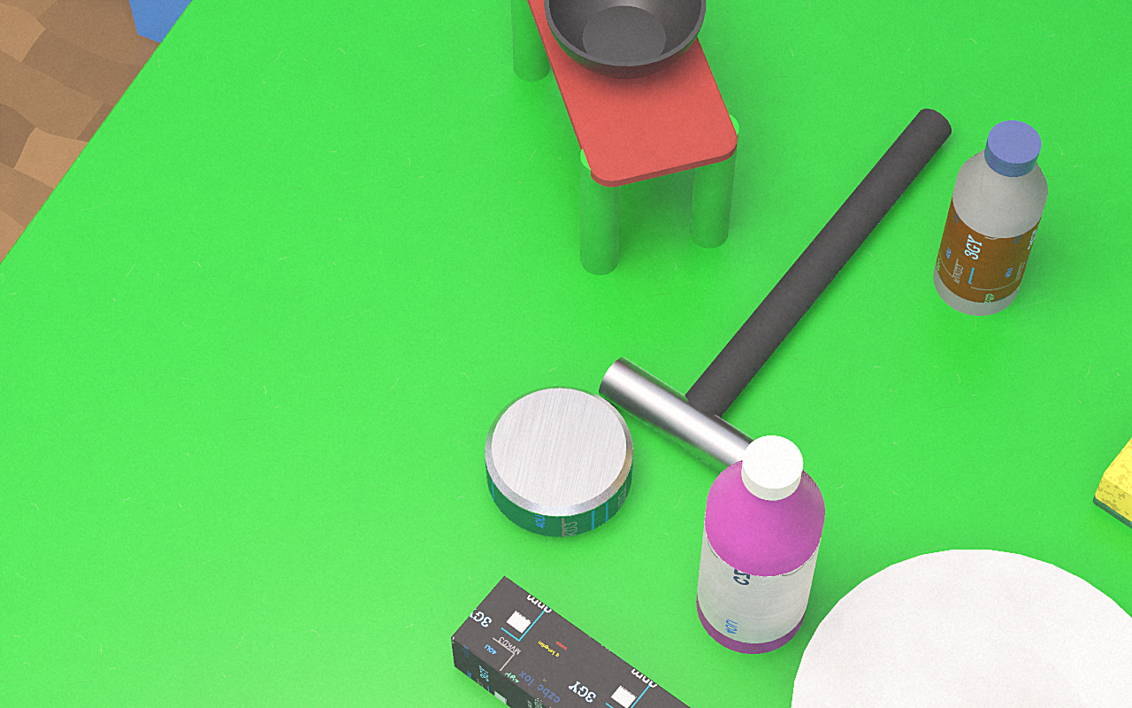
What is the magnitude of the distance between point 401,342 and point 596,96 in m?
0.191

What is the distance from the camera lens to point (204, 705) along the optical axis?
1238mm

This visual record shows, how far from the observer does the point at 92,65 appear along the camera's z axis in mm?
2572

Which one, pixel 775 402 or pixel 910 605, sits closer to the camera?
pixel 910 605

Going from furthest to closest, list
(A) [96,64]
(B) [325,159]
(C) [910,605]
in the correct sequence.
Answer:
(A) [96,64] > (B) [325,159] > (C) [910,605]

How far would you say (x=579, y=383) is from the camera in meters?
1.343

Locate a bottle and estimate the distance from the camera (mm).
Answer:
[760,548], 1148 mm

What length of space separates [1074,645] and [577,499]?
28.7cm

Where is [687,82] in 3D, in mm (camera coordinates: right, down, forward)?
(72, -160, 1322)

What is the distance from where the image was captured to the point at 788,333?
1345mm

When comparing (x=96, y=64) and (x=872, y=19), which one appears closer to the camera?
(x=872, y=19)

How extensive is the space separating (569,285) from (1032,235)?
0.919 ft

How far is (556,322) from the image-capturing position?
1366 mm

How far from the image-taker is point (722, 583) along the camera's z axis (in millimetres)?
1192

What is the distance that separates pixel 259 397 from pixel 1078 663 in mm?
498

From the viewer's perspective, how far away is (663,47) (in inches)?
52.40

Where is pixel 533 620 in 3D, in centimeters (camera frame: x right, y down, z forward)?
(-1.8, 14.5, 121.9)

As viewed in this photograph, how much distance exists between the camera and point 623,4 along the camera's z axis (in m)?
1.347
